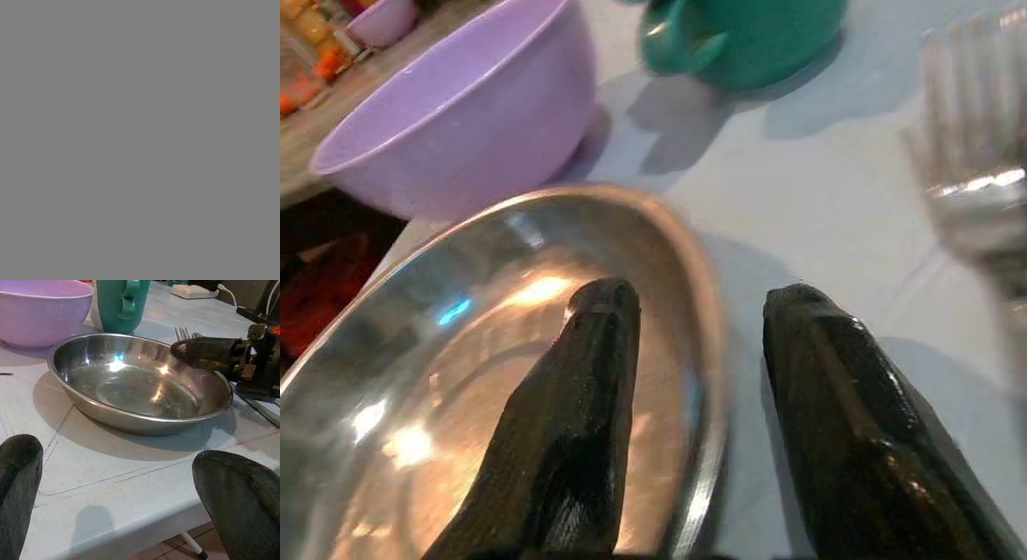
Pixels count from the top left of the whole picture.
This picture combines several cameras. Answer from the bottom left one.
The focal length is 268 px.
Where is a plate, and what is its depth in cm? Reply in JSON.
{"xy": [140, 385], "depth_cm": 27.7}
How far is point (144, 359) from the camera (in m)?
0.293
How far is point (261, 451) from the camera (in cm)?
22.5
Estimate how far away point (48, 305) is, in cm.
24.9
